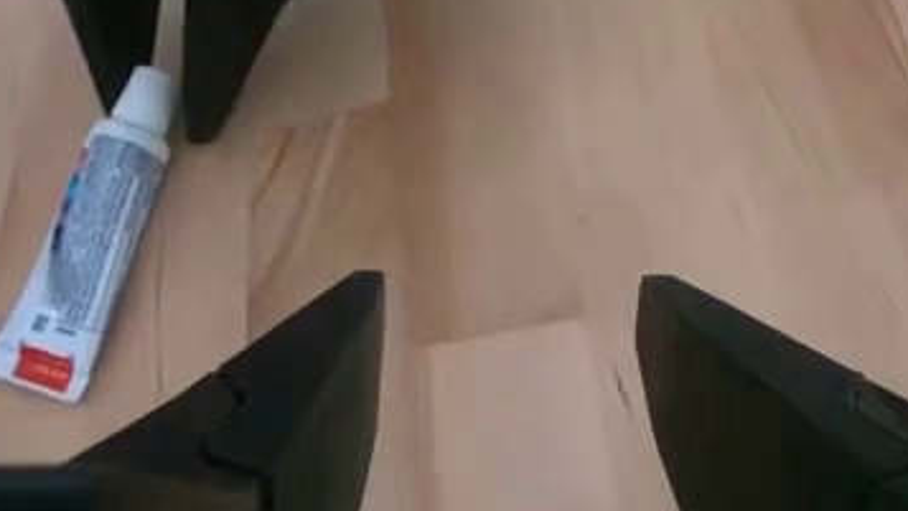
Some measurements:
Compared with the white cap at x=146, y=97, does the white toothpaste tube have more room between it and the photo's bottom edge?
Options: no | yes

no

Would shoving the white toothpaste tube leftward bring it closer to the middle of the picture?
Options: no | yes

no

